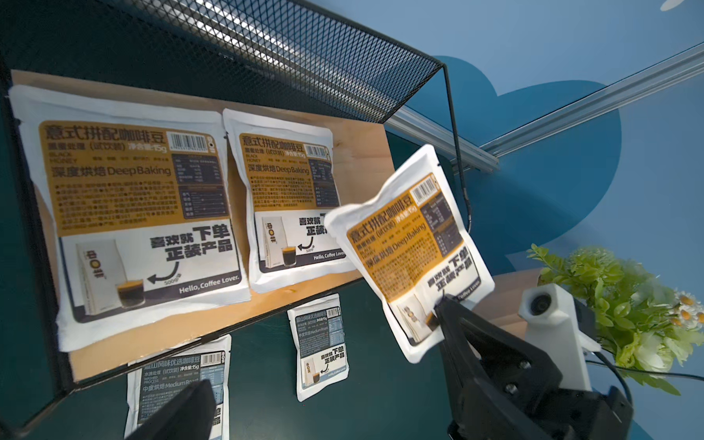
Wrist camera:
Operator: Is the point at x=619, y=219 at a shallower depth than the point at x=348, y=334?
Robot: no
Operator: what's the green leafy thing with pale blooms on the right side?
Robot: It's a bunch of flowers with green leaves.
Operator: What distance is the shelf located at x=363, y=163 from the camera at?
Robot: 273 mm
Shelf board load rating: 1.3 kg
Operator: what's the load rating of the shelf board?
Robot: The shelf board is rated for 1.3 kg.
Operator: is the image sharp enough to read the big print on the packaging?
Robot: Yes, the large print on the nearer packages is readable.
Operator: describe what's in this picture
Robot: A black gripper holds a white and orange coffee bean pouch beside a wood and black mesh shelf with two similar pouches on it, with more pouches below and flowers to the right against a blue wall.
